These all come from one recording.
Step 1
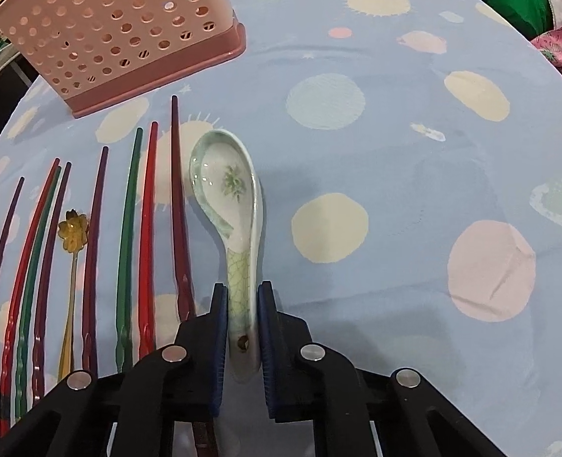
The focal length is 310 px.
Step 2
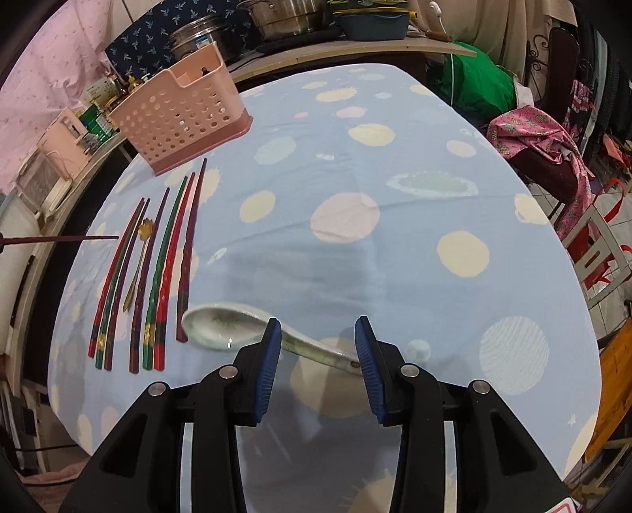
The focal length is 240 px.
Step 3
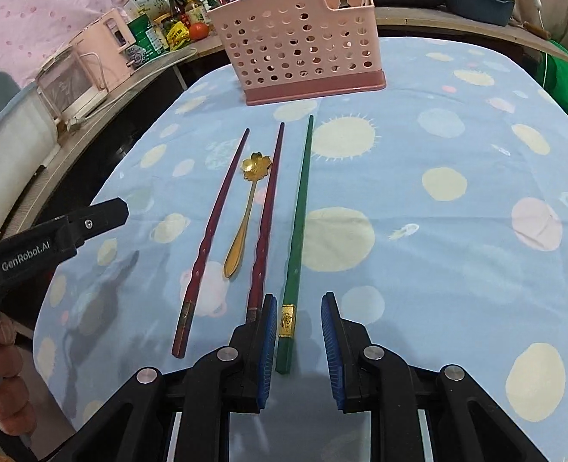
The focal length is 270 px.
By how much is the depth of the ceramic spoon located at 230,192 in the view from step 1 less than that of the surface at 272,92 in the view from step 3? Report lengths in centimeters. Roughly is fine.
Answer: 16 cm.
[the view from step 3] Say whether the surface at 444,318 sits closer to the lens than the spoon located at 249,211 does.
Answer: Yes.
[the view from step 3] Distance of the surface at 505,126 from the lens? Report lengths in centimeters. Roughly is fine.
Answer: 18 cm.
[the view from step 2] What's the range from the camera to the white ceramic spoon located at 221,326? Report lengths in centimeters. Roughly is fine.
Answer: 15 cm.
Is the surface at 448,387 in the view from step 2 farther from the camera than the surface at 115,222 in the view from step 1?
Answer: No.
